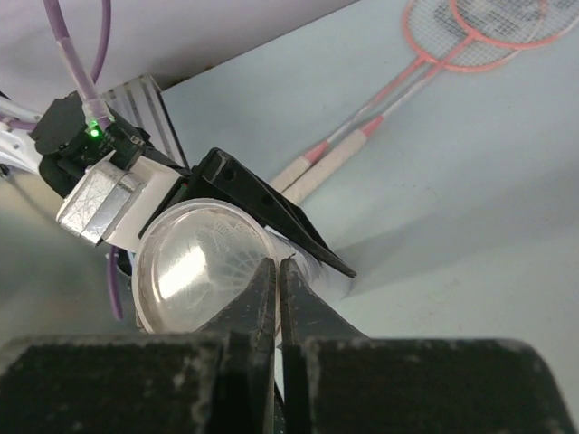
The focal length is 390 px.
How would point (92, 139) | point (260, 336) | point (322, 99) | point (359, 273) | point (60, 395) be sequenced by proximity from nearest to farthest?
point (60, 395), point (260, 336), point (92, 139), point (359, 273), point (322, 99)

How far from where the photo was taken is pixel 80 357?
1.30 inches

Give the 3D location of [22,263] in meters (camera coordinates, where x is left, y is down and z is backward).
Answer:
(0.428, 0.075, -0.606)

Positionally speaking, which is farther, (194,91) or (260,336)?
(194,91)

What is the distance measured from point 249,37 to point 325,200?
36.6cm

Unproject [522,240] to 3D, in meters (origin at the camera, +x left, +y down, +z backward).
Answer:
(-0.312, 0.032, -0.527)

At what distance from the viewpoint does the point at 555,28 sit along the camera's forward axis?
0.620 metres

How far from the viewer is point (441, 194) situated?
56.2 cm

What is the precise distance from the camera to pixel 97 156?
0.255m

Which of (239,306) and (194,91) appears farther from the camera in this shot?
(194,91)

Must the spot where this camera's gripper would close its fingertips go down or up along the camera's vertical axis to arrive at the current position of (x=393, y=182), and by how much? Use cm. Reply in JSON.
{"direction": "up", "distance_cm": 6.9}

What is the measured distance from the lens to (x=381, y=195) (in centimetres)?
57.1

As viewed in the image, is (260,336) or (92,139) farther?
(92,139)

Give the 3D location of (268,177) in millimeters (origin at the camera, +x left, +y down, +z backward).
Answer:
(33, -61, -602)

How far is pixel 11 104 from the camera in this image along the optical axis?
1.212 ft

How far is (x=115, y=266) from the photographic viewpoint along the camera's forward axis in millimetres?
580

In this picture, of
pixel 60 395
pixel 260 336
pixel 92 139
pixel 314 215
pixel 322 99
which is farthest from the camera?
pixel 322 99

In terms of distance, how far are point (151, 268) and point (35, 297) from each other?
0.549 metres

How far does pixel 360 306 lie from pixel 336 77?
0.374 meters

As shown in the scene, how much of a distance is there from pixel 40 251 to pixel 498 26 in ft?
2.700

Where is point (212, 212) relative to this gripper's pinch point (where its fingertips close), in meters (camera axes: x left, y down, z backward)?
(0.027, -0.020, -0.009)

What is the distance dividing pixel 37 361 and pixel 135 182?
7.73 inches

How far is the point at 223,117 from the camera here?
0.650 metres

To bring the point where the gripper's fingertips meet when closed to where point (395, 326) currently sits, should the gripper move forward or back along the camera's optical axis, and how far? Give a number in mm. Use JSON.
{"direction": "forward", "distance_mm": 362}

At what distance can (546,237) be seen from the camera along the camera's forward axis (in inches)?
20.66

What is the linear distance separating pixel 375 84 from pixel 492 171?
224 mm

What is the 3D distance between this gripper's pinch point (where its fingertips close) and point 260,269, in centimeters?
2.4
